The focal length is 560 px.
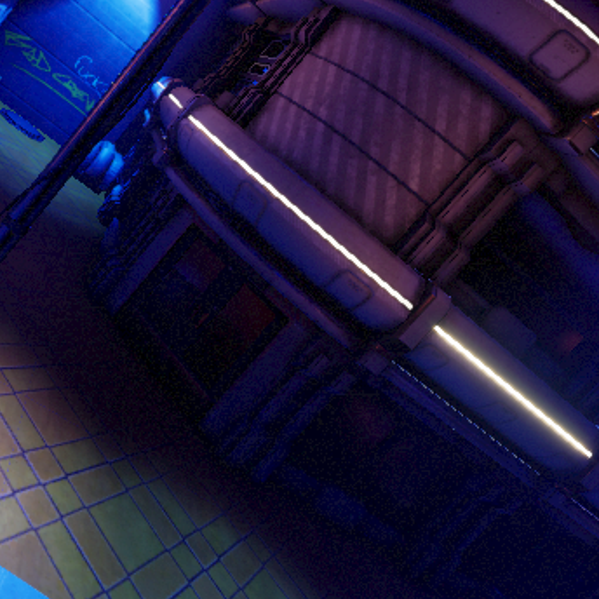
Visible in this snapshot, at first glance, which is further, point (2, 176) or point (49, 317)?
point (2, 176)

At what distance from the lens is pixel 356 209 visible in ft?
31.9

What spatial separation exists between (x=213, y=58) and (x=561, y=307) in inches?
551

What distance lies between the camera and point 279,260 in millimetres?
9372

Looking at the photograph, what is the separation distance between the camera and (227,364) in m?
10.7

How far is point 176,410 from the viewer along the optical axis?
10.5m

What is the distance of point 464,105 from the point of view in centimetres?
940

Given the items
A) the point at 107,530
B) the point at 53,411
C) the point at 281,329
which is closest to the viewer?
the point at 107,530

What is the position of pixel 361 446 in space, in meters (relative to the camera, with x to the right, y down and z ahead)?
(1.09, 2.75, 11.99)

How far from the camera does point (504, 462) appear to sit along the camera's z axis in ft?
38.7

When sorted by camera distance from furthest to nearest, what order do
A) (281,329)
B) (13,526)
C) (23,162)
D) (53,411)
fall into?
1. (23,162)
2. (281,329)
3. (53,411)
4. (13,526)

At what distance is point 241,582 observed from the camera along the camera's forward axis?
823cm

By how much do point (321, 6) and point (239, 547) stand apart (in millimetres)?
9802

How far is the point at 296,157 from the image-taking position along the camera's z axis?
983 cm

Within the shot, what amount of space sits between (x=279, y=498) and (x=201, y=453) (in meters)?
1.90

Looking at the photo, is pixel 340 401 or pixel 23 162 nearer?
pixel 340 401

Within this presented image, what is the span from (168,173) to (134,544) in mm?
6532

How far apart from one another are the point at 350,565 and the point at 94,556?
5993 millimetres

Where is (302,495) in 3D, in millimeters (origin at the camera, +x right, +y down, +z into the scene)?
(-72, 3644, 11737)

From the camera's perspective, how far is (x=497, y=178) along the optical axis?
985 centimetres

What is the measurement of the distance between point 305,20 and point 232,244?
5.23 m

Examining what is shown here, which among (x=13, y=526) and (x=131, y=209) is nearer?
(x=13, y=526)

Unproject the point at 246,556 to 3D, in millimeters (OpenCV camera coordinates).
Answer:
(-859, 3600, 8795)
